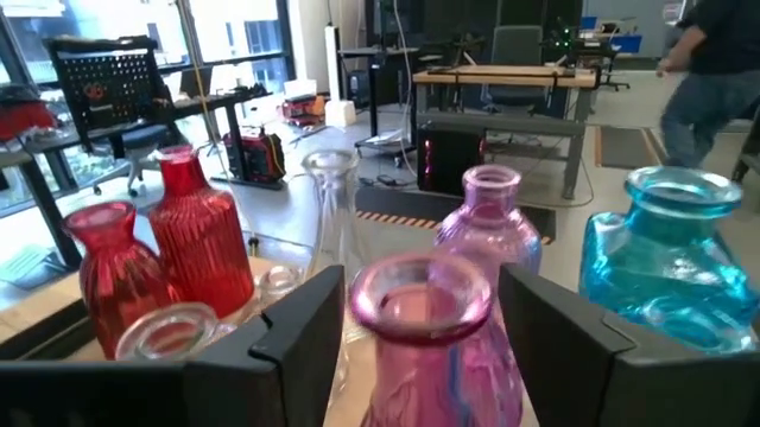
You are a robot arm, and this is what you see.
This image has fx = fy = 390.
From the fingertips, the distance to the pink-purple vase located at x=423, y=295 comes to 1.2 centimetres.
